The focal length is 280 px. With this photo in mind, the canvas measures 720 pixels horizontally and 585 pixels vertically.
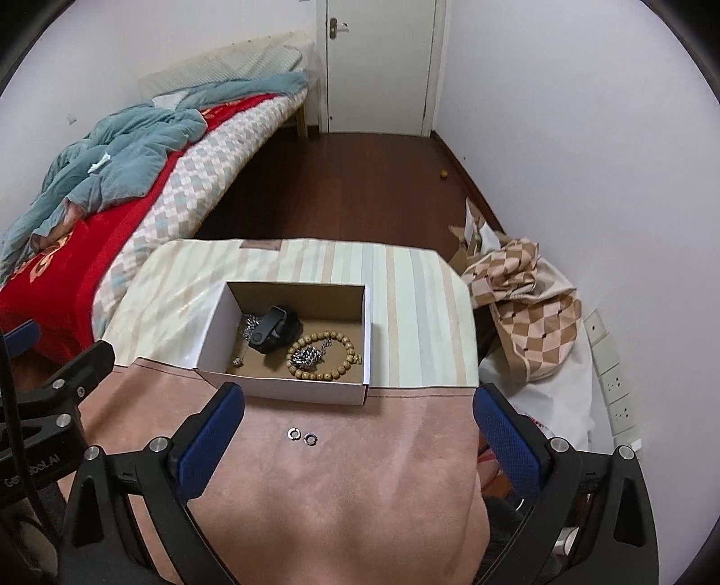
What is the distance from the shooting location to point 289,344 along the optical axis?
339mm

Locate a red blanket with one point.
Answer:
[58, 252]

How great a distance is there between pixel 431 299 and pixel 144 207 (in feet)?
2.16

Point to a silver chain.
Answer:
(308,356)

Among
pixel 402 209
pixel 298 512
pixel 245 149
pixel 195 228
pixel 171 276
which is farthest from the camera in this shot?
pixel 402 209

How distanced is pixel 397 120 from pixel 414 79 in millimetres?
398

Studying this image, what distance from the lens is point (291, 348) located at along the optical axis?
12.93 inches

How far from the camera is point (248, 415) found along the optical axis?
284 mm

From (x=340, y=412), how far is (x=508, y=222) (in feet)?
3.74

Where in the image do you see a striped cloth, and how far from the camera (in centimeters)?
[418, 315], 37.2 centimeters

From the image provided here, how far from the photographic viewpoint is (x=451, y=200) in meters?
1.38

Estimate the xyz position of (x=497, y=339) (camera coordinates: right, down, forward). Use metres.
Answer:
(0.380, 0.092, 0.691)

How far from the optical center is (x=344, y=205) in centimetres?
130.0

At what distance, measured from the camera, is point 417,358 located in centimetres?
33.5

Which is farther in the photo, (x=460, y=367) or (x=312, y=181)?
(x=312, y=181)

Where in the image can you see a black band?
(272,335)

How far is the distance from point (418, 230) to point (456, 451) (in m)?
1.08

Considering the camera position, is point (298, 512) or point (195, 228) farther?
point (195, 228)

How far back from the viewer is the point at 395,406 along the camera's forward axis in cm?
29.9

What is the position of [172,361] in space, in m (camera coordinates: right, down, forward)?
(-0.253, 0.076, 0.310)

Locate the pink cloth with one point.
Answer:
(360, 472)

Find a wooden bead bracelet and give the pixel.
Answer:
(337, 364)

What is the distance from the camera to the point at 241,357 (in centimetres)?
32.5
